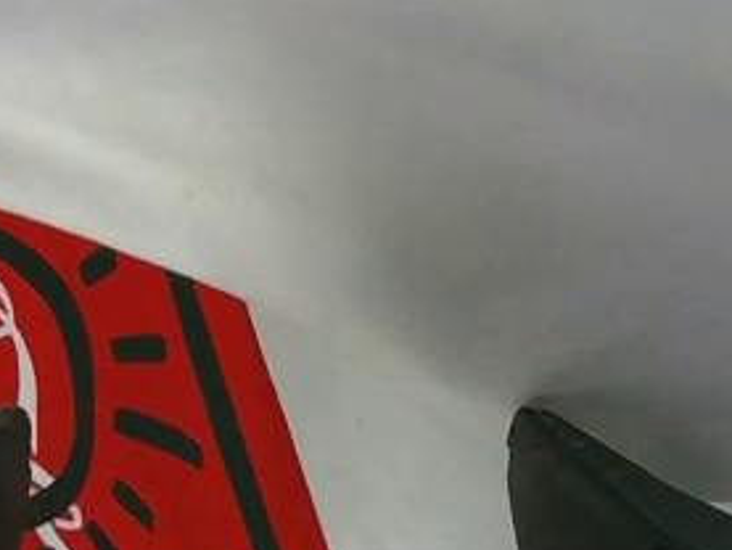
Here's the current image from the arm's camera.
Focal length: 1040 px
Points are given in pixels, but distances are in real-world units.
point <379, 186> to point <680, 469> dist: 2.7 inches.
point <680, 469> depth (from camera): 6.4 inches.
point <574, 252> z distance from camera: 6.6 inches.
